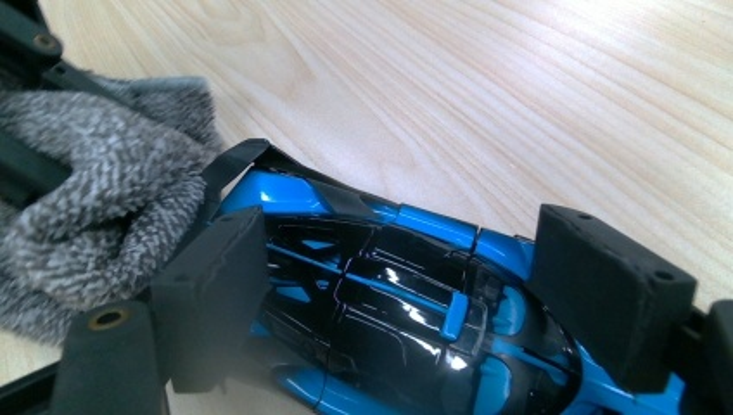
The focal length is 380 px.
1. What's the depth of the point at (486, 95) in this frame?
169 mm
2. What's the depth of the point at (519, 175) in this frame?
145 mm
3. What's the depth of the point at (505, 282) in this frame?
96 mm
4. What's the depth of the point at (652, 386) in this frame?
64 mm
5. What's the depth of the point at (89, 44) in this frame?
226 mm
